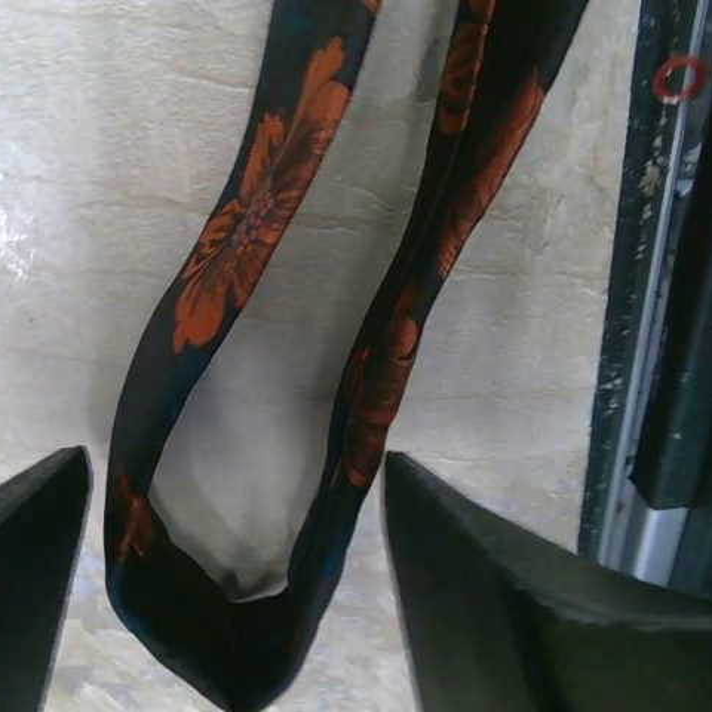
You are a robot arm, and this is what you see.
Question: How far is the fabric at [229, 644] laterally from where the fingertips are?
Answer: Left: 3mm

Question: Quick one: depth of the fabric?
Answer: 176mm

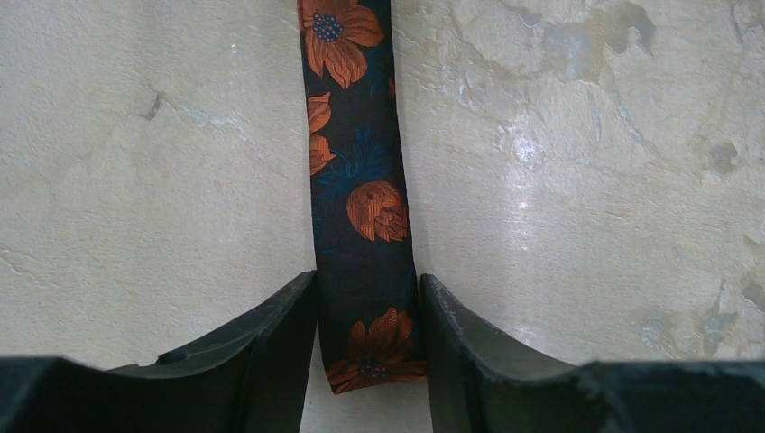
Question: Quick one: depth of the fabric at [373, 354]?
Answer: 132mm

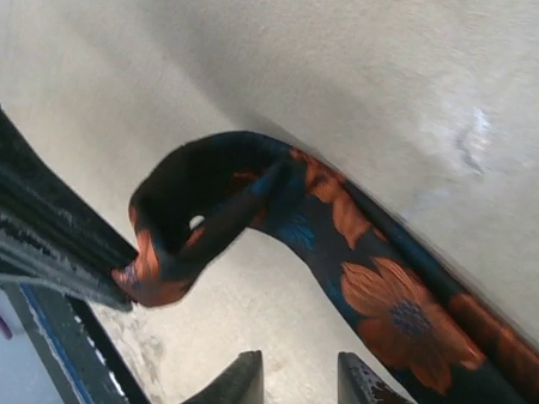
Question: Quick one: depth of the fabric at [428, 353]?
Answer: 139mm

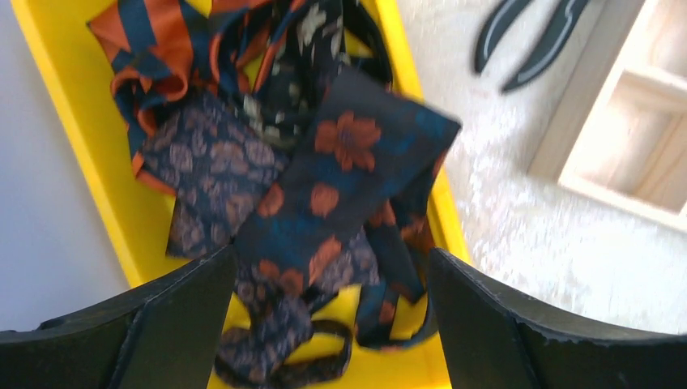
Question: Quick one: depth of the yellow tray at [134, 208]?
Answer: 267mm

